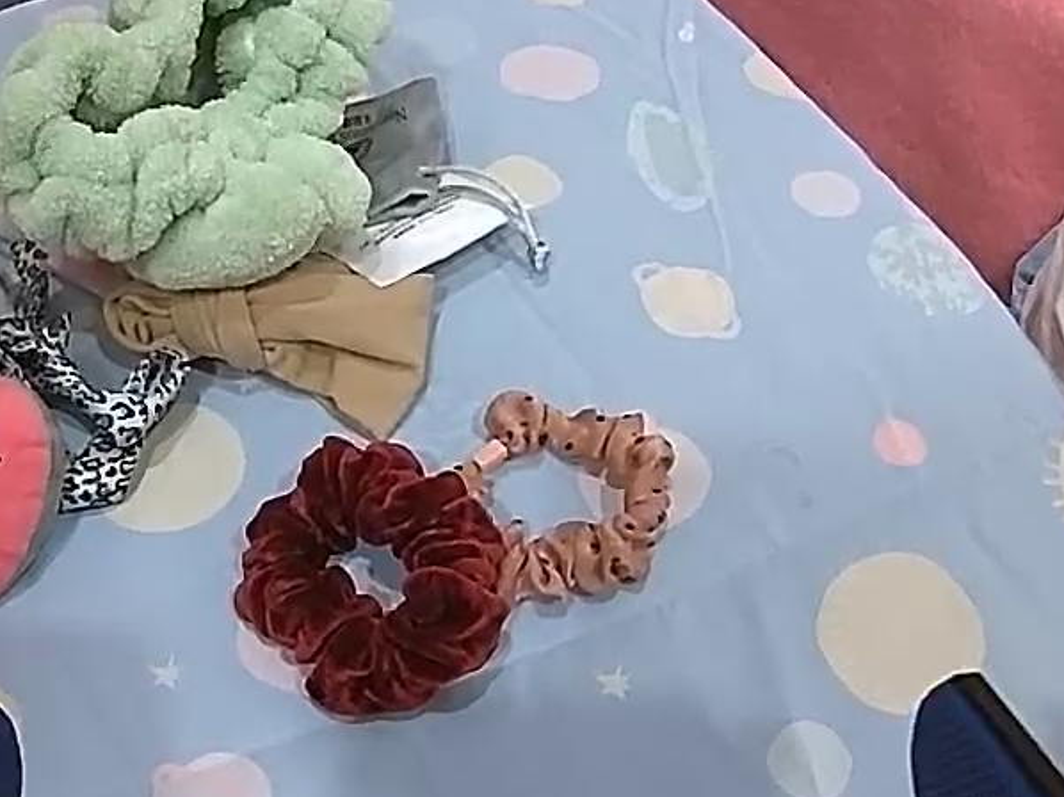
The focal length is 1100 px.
Quick one: tapping the dark red scrunchie at pixel 369,655 to move it nearer the green fluffy scrunchie at pixel 162,141. right or left side, as seen in the image?
right

Pulling a blind down over this picture from the top, which disappears first: the tan bow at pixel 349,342 or the dark red scrunchie at pixel 369,655?
the tan bow

Horizontally speaking, is the tan bow between the green fluffy scrunchie at pixel 162,141 and the left edge of the image?
no

Dragging the tan bow to the right in the image: away from the centre or toward the centre?
toward the centre

